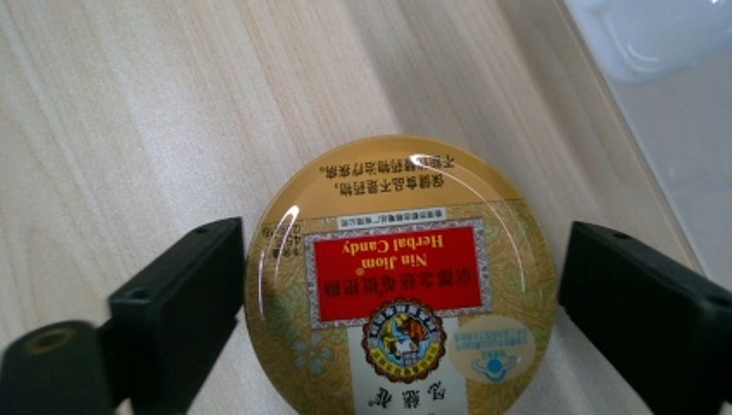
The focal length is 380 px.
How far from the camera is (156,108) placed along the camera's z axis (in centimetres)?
11.0

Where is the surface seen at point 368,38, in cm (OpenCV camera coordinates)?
(0.1, -5.1, 11.2)

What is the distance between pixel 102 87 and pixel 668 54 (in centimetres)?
17.0

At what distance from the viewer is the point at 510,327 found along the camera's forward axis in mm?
83

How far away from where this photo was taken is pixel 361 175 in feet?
0.282

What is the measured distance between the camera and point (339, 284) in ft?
0.275

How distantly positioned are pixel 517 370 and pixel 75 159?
132 millimetres

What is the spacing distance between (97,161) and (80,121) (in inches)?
0.52

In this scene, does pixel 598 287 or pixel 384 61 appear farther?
pixel 384 61

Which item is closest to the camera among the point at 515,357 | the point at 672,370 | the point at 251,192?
the point at 672,370

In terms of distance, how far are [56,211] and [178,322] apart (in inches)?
3.05

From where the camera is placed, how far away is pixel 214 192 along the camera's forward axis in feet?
0.356

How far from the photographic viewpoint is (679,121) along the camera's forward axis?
0.362 feet

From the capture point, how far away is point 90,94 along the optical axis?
111 millimetres

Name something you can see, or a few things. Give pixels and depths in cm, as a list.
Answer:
- round gold candy tin (397, 286): 8.4 cm

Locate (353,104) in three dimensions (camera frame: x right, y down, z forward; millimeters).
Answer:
(-3, -31, 110)

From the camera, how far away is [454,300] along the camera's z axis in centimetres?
8.4

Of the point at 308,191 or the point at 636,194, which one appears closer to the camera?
the point at 308,191
